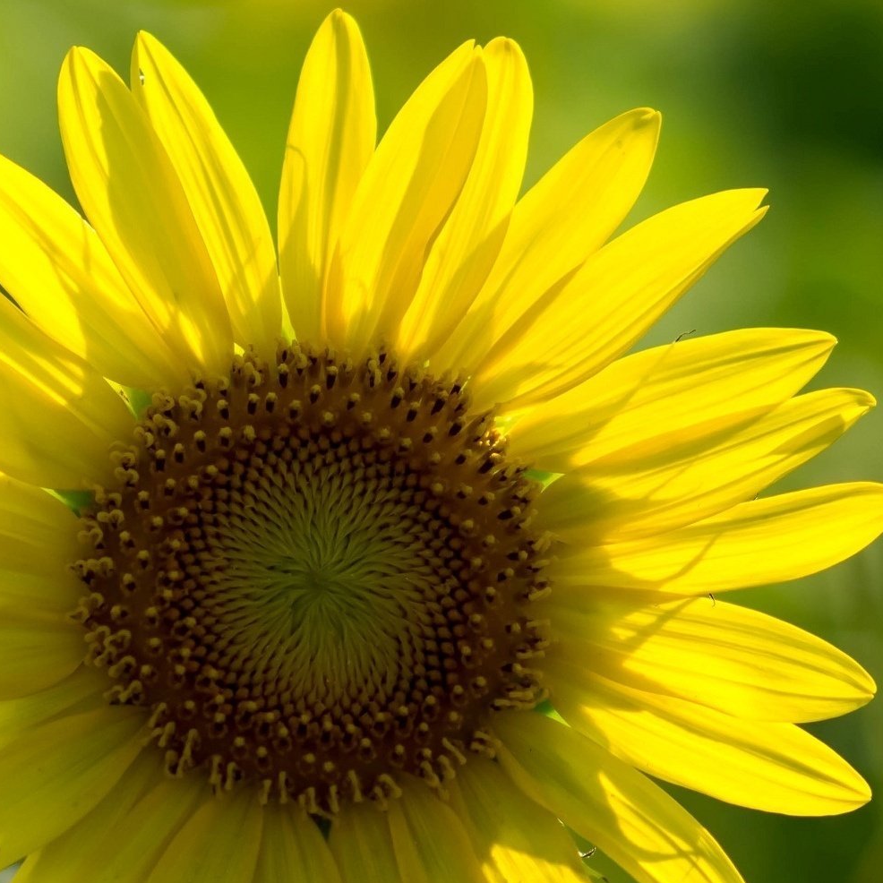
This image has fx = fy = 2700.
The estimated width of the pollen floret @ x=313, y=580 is six centimetres.
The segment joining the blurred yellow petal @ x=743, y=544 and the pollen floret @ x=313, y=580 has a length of six centimetres.
